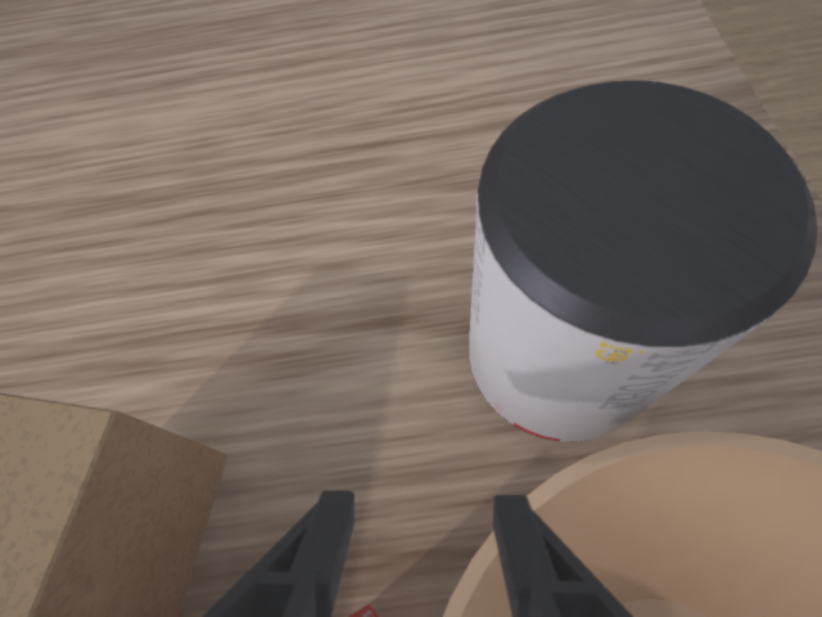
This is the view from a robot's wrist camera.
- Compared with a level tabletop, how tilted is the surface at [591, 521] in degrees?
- 59 deg
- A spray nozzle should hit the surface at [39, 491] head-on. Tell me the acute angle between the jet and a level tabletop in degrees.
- 90 deg
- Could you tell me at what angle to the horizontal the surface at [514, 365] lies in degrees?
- 90 deg
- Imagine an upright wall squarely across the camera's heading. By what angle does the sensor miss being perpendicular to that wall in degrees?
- 26 deg
